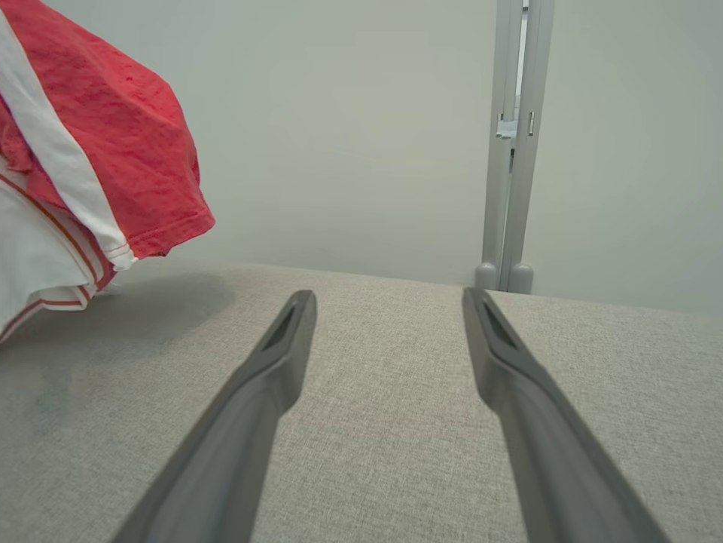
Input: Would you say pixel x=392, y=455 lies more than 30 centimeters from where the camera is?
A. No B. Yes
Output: A
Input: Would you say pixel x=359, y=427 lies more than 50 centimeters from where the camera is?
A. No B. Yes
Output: A
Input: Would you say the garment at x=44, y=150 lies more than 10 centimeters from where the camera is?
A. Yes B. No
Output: A
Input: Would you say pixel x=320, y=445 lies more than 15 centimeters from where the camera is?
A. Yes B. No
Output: A
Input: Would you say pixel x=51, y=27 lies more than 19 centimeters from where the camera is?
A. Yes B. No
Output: A
